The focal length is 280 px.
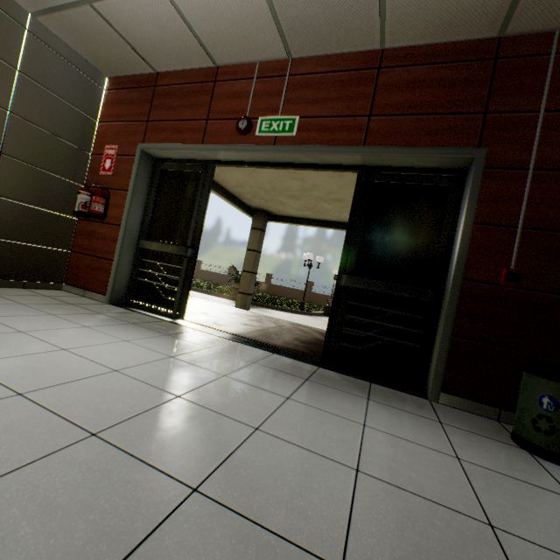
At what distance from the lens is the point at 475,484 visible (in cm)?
132

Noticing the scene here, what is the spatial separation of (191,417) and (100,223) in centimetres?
376

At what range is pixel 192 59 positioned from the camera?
11.5 feet

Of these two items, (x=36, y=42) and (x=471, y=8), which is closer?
(x=471, y=8)

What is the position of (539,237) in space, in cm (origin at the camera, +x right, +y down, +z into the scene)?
(213, -35, 230)

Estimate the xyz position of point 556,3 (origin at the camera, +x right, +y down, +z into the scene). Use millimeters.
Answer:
(2138, -2138, 2162)

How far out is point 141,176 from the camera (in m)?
3.97

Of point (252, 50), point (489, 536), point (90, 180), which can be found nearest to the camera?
point (489, 536)

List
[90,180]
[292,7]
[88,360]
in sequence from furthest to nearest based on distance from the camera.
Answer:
[90,180], [292,7], [88,360]

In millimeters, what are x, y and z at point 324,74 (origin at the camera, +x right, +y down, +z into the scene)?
(484, -2247, 3066)

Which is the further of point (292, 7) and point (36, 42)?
point (36, 42)

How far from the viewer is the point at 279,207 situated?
9039 millimetres

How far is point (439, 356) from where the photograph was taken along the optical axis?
2.45m

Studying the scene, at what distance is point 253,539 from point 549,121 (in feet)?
11.4

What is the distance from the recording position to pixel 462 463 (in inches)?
58.6

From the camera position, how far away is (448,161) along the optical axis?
265 centimetres

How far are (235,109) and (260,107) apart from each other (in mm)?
331

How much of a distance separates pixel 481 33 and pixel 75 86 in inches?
192

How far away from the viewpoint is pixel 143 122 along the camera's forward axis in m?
3.94

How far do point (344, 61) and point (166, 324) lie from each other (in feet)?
11.6

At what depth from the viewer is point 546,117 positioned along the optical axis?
235 cm

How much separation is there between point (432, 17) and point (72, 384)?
152 inches

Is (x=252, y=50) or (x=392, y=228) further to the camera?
(x=252, y=50)
